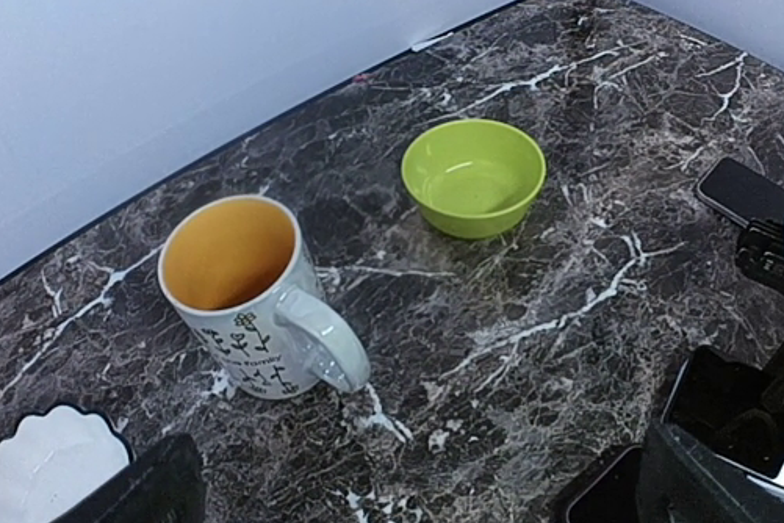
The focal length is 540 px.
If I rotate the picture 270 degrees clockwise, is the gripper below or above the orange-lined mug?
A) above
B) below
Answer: A
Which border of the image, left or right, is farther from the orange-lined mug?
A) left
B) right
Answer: B
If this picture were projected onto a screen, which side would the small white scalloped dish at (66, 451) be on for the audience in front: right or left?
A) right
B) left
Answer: B
